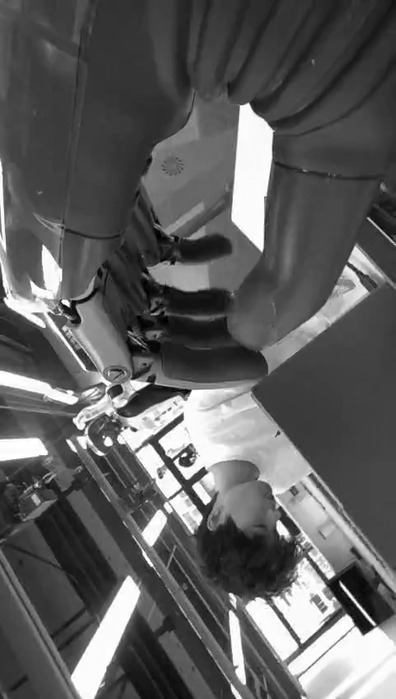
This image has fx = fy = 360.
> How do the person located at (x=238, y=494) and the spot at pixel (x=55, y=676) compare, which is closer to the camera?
The person located at (x=238, y=494).
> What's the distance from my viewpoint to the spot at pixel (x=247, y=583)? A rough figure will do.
826 mm.
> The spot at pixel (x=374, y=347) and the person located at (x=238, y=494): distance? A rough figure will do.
674 mm.
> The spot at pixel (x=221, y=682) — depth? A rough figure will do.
4090 mm.
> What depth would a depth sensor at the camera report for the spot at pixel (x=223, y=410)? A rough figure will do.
951 mm.
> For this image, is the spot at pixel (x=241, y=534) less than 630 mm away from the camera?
No.
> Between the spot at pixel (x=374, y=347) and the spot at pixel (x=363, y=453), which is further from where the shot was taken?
The spot at pixel (x=374, y=347).
